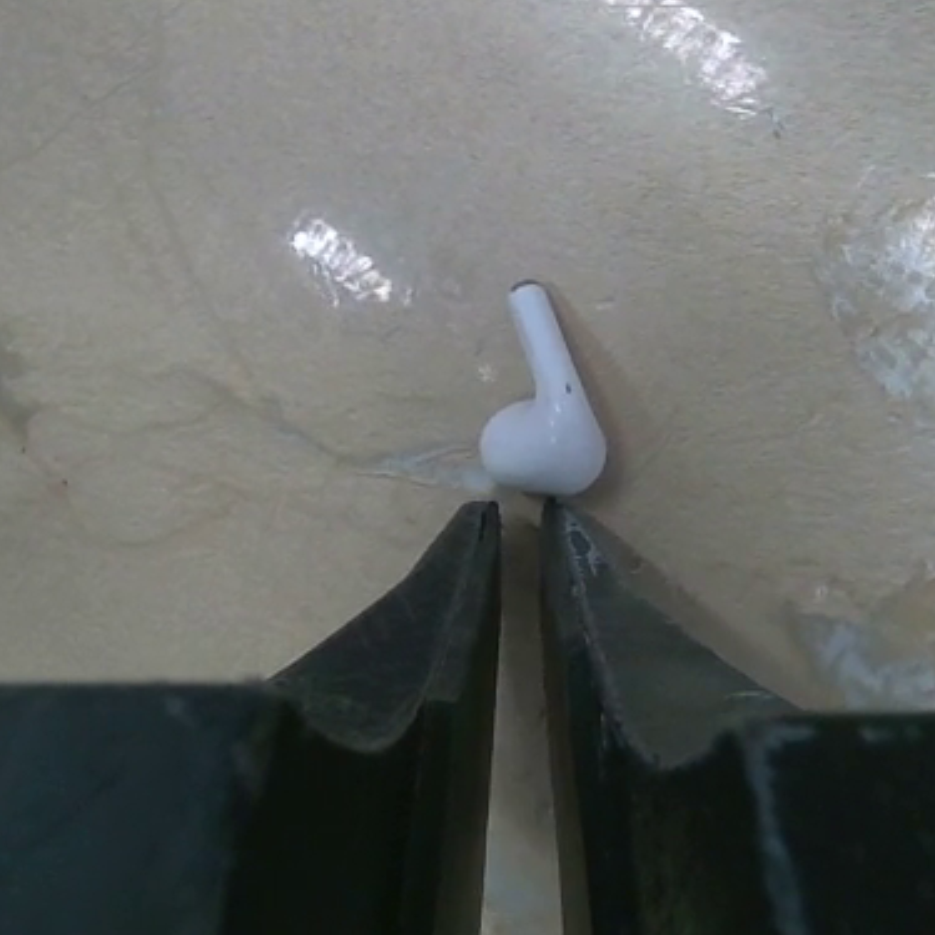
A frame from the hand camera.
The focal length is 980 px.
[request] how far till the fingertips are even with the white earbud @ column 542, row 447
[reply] 0.8 centimetres in the pointing direction.
